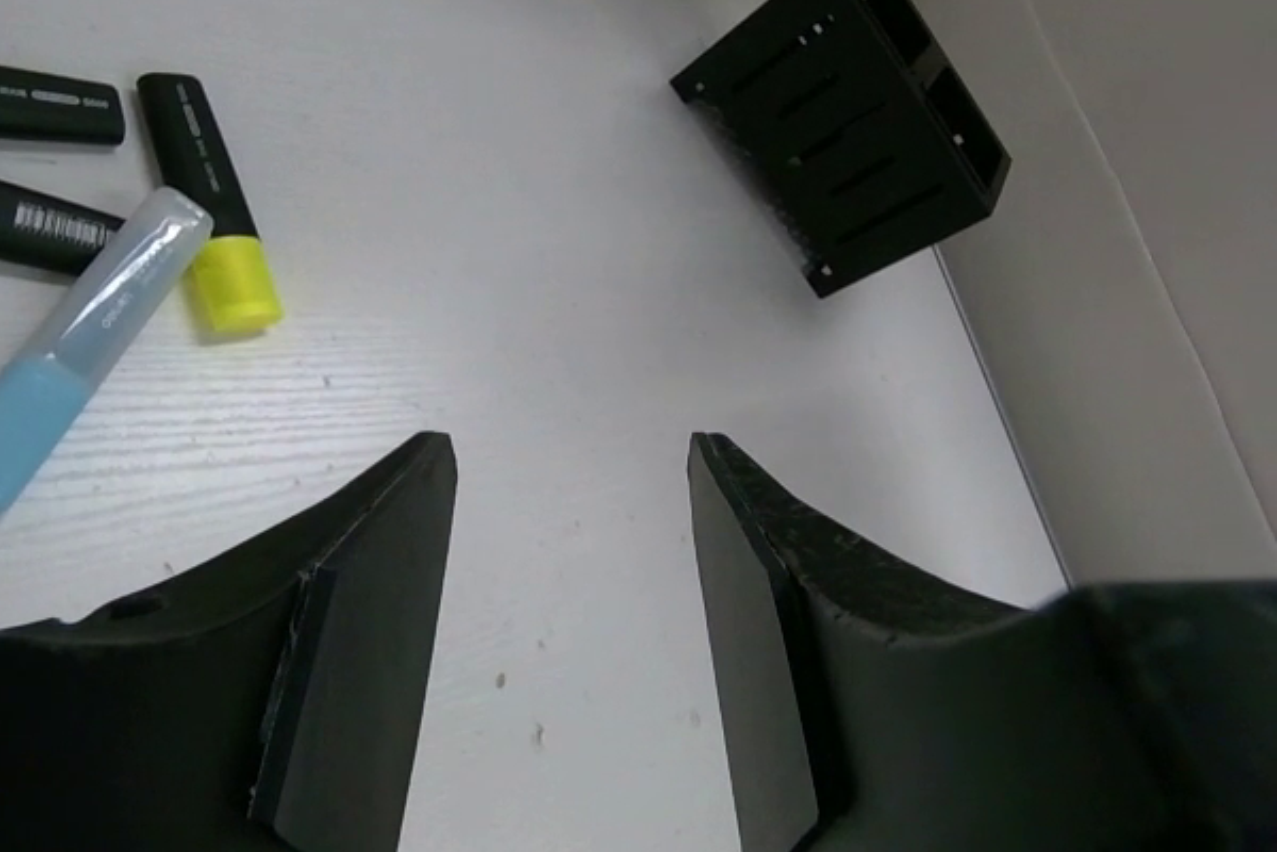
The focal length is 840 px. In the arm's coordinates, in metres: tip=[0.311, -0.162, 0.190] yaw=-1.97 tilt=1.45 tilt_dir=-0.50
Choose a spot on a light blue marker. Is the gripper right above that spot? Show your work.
Light blue marker: pixel (11, 429)
Going straight down, the gripper lands at: (237, 622)
Gap right in the image ≈ -0.079 m
Gap up in the image ≈ 0.040 m
Image right, in the arm's axes = (cos(yaw), sin(yaw)) = (cos(-1.97), sin(-1.97)) = (-0.389, -0.921)
Image up, in the arm's axes = (-sin(yaw), cos(yaw)) = (0.921, -0.389)
Move = gap right × image right + gap up × image up = -0.079 × (-0.389, -0.921) + 0.040 × (0.921, -0.389) = (0.068, 0.057) m
Goal = tip + move = (0.311, -0.162) + (0.068, 0.057) = (0.379, -0.105) m
Distance to move = √(0.068² + 0.057²) = 0.089 m
Lined up (within 0.02 m)? 0.089 ≥ 0.02, so no
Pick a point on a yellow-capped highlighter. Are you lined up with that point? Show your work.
Yellow-capped highlighter: pixel (235, 286)
Going straight down, the gripper lands at: (237, 622)
Gap right in the image ≈ -0.030 m
Gap up in the image ≈ 0.111 m
Image right, in the arm's axes = (cos(yaw), sin(yaw)) = (cos(-1.97), sin(-1.97)) = (-0.389, -0.921)
Image up, in the arm's axes = (-sin(yaw), cos(yaw)) = (0.921, -0.389)
Move = gap right × image right + gap up × image up = -0.030 × (-0.389, -0.921) + 0.111 × (0.921, -0.389) = (0.114, -0.016) m
Goal = tip + move = (0.311, -0.162) + (0.114, -0.016) = (0.425, -0.178) m
Distance to move = √(0.114² + (-0.016)²) = 0.115 m
Lined up (within 0.02 m)? 0.115 ≥ 0.02, so no
